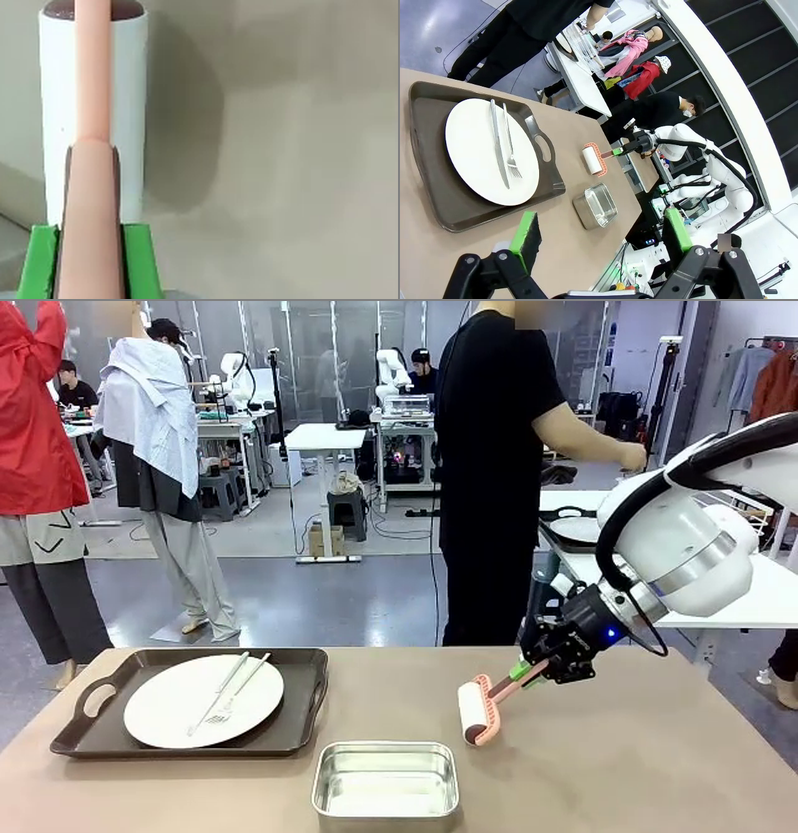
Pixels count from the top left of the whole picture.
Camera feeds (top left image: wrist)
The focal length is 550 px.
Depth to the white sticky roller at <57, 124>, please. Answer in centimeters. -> 20.1 cm
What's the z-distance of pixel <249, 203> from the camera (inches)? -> 9.6 in
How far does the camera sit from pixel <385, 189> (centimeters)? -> 20.9 cm
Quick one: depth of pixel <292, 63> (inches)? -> 8.5 in
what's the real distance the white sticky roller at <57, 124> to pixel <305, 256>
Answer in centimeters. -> 12.0 cm
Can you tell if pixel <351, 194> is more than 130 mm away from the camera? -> yes
